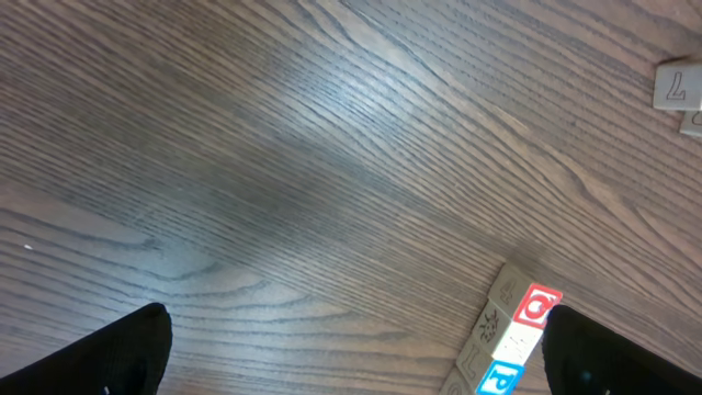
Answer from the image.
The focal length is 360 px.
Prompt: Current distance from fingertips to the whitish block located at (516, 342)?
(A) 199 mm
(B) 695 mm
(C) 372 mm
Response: A

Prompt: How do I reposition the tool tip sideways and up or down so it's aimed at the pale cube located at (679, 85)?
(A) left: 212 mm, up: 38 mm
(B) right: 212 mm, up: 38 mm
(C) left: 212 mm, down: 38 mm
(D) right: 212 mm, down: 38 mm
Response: B

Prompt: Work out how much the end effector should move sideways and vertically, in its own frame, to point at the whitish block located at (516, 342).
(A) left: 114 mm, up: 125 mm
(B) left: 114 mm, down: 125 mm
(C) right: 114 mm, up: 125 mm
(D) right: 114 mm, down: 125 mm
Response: D

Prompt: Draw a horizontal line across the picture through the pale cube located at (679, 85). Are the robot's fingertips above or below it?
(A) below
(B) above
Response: A

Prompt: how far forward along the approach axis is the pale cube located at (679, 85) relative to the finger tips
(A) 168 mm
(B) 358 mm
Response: A

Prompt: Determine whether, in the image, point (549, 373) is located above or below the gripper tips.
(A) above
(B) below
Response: B

